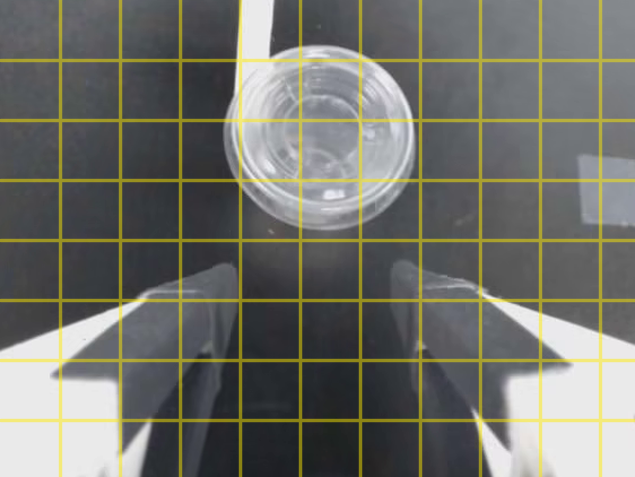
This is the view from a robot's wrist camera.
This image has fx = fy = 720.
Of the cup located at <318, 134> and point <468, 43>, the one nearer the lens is the cup located at <318, 134>.
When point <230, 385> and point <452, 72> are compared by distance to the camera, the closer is point <230, 385>.
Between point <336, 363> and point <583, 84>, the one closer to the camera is point <336, 363>.
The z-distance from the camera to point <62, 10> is 21 centimetres.
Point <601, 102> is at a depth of 22 centimetres.
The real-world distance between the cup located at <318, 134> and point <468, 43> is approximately 7 centimetres.
